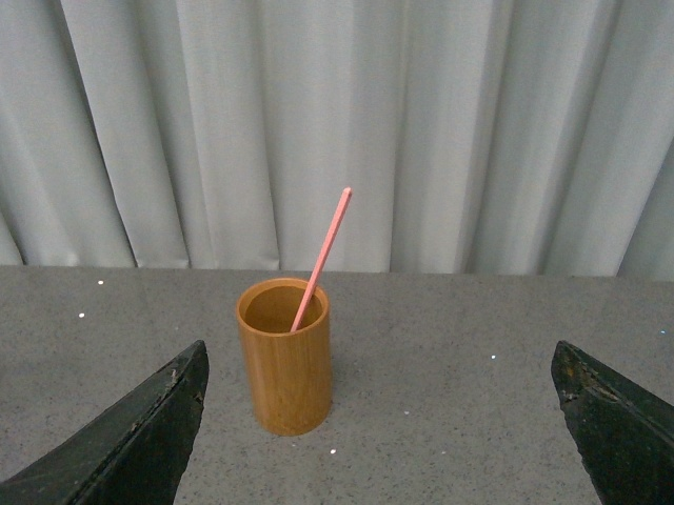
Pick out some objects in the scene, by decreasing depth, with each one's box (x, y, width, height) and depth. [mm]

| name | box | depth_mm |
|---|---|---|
| gray curtain | [0, 0, 674, 280] | 541 |
| pink straw | [291, 187, 62, 144] | 368 |
| brown cup | [236, 278, 96, 158] | 357 |

